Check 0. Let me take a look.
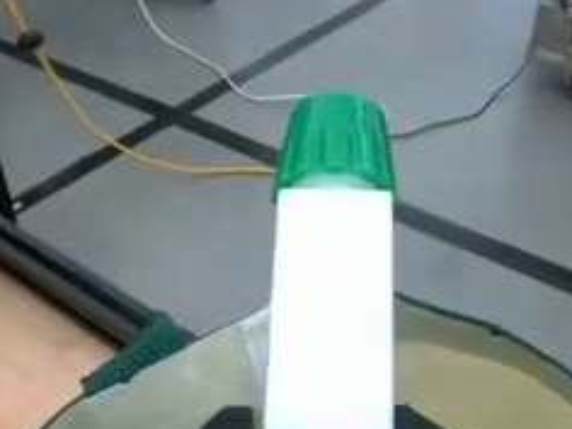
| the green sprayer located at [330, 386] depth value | 0.09 metres |
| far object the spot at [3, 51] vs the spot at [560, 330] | the spot at [3, 51] |
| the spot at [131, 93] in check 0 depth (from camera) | 2.36 metres |
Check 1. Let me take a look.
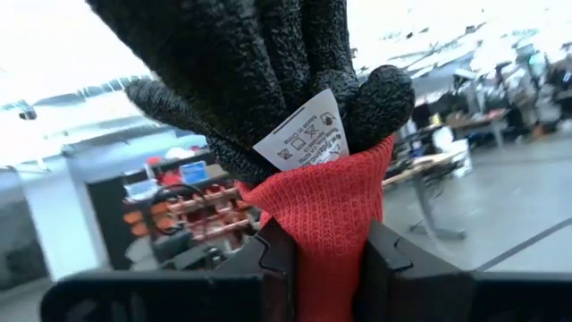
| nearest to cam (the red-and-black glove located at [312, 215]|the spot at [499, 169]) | the red-and-black glove located at [312, 215] |
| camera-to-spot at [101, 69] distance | 3.86 metres |
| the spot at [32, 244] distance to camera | 4.48 metres |
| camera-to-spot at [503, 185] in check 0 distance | 1.90 metres |
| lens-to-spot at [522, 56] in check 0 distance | 2.43 metres |
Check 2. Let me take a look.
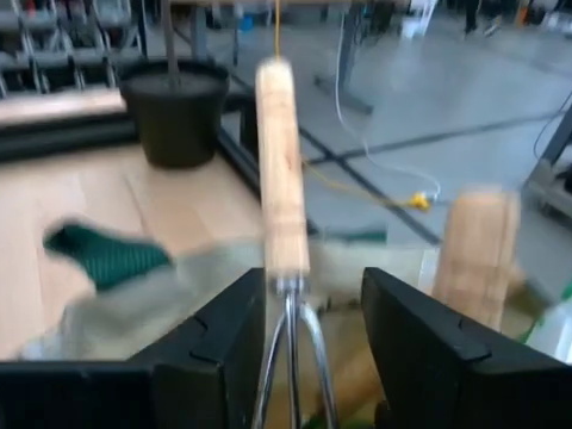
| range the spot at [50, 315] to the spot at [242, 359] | 0.26 metres |
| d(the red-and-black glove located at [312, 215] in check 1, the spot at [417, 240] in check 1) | 3.23 metres |
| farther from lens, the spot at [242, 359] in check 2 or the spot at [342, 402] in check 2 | the spot at [342, 402] in check 2 |
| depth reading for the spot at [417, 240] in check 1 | 2.92 metres |
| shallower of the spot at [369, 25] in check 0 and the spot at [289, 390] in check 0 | the spot at [289, 390] in check 0 |
